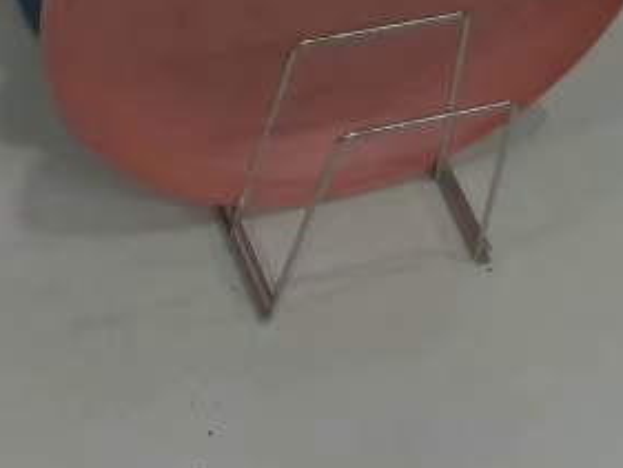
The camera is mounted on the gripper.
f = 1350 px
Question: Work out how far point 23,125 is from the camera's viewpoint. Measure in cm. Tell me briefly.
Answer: Maybe 50 centimeters.

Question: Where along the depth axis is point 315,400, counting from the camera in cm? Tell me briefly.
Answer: I'd say 46 centimeters.

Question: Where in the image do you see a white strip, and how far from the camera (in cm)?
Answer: I don't see the white strip anywhere in the frame.

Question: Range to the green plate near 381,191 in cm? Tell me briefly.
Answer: No green plate in view, so I can't say.

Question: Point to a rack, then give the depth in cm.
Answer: 382,36, 47 centimeters

